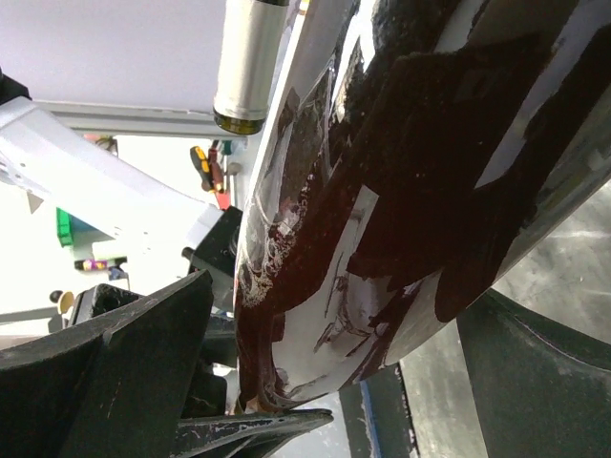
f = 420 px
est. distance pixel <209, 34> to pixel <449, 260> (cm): 54
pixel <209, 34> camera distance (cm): 53
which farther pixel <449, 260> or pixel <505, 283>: pixel <505, 283>
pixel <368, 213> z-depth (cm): 8
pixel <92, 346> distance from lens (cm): 8
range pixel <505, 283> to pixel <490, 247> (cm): 20
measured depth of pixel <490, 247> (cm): 8
